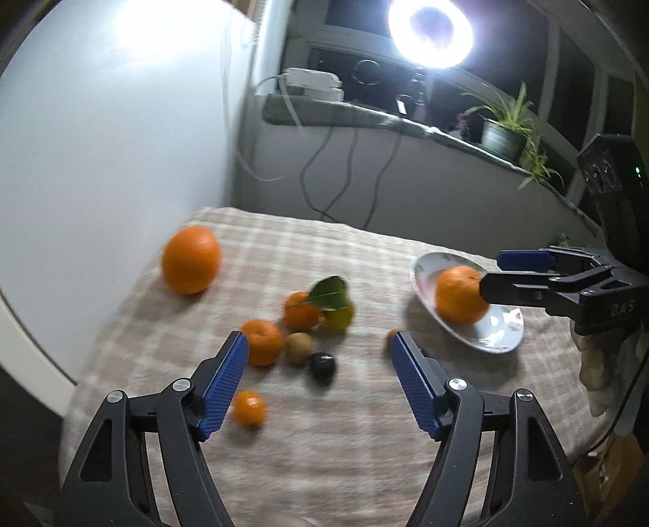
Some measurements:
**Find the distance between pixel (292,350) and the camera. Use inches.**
about 7.9 in

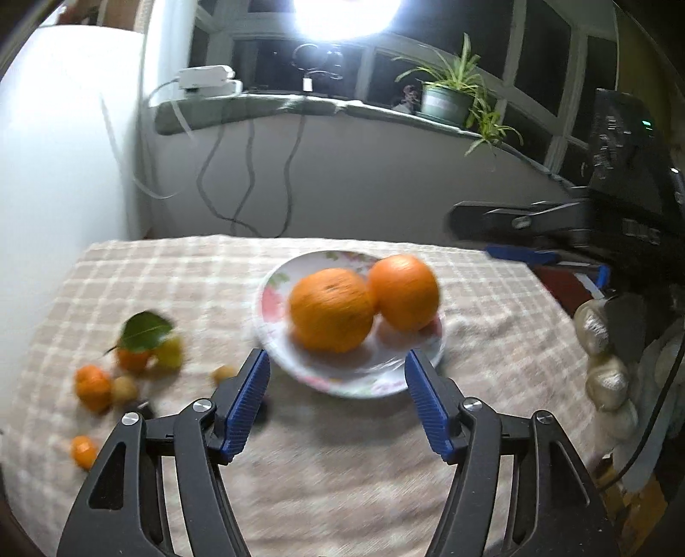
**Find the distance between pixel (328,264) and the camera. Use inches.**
about 11.5 in

